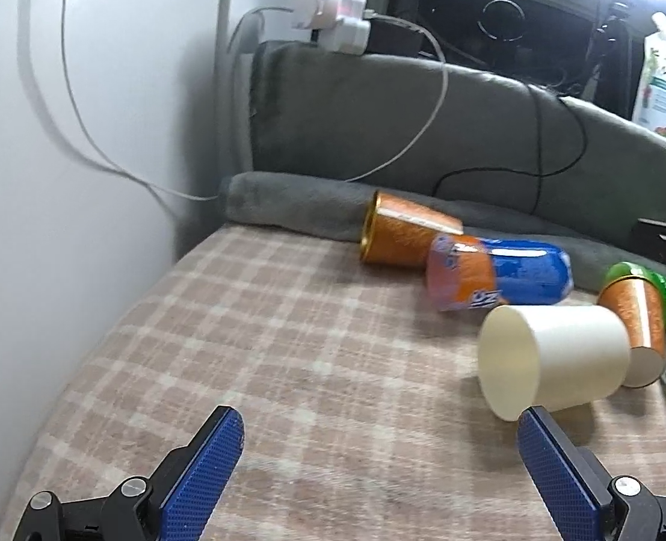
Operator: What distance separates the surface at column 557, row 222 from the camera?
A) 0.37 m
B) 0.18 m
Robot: A
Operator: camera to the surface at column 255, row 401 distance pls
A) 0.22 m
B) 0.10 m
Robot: A
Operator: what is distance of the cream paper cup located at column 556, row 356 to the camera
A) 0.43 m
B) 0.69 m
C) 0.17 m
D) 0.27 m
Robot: C
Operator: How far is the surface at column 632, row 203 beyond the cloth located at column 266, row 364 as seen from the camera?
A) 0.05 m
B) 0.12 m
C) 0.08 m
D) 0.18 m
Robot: C
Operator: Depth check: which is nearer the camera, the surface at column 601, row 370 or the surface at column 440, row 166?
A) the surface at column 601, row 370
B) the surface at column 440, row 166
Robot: A
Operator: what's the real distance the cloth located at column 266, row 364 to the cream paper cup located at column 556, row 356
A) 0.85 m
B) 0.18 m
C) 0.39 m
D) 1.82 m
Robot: B
